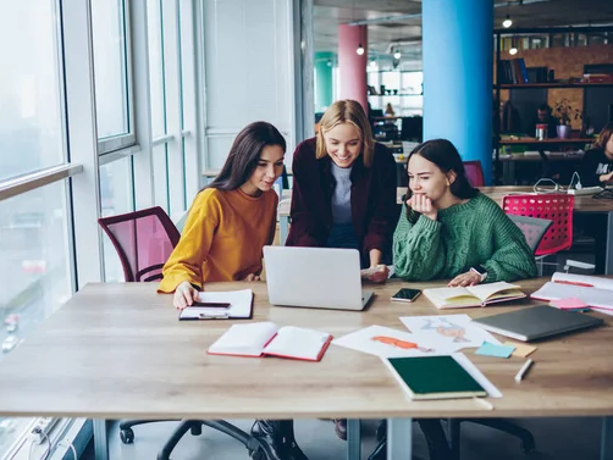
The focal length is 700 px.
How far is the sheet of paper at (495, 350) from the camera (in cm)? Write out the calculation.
Edge pixels: (478, 347), (513, 352)
Physical size ≈ 9.7 cm
Apparent size = sqrt((513 - 478)^2 + (352 - 347)^2) = 35 px
Depth = focal length * physical size / apparent size = 700 * 9.7 / 35 = 194.0 cm
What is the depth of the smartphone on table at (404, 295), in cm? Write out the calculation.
Edge pixels: (391, 299), (421, 291)
Physical size ≈ 11.0 cm
Apparent size = sqrt((421 - 391)^2 + (299 - 291)^2) = 31 px
Depth = focal length * physical size / apparent size = 700 * 11.0 / 31 = 248.4 cm
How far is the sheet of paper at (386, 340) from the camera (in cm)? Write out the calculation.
Edge pixels: (333, 341), (453, 350)
Physical size ≈ 34.8 cm
Apparent size = sqrt((453 - 333)^2 + (350 - 341)^2) = 120 px
Depth = focal length * physical size / apparent size = 700 * 34.8 / 120 = 203.0 cm
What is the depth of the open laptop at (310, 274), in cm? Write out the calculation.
Edge pixels: (267, 286), (372, 291)
Physical size ≈ 34.5 cm
Apparent size = sqrt((372 - 267)^2 + (291 - 286)^2) = 105 px
Depth = focal length * physical size / apparent size = 700 * 34.5 / 105 = 230.0 cm
